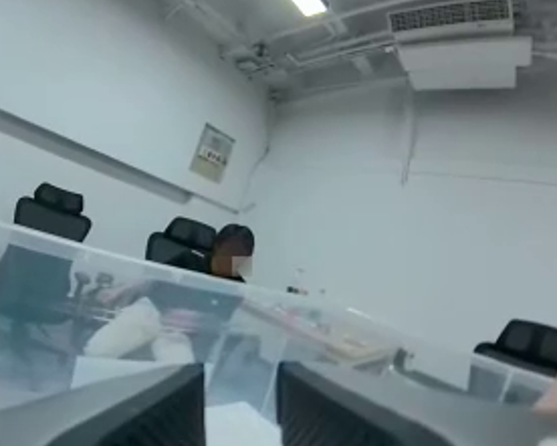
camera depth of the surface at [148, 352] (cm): 29
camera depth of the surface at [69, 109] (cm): 206
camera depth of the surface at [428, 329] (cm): 219
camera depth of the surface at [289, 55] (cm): 284
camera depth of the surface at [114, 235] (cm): 261
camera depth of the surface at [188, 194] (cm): 312
